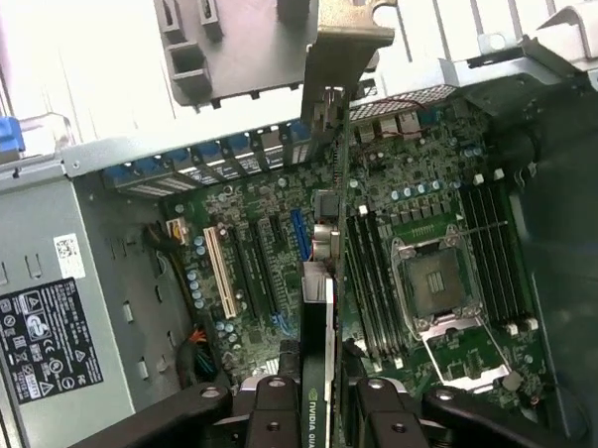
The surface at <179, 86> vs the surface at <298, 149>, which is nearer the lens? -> The surface at <298, 149>.
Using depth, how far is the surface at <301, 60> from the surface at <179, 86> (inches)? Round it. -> 5 inches.
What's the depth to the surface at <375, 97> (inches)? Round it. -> 9 inches.
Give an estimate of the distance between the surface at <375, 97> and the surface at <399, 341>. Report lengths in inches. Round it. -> 10 inches.
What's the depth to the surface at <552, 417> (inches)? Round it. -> 15 inches.
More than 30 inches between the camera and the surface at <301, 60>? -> No.
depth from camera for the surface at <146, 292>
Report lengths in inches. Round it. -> 11 inches.
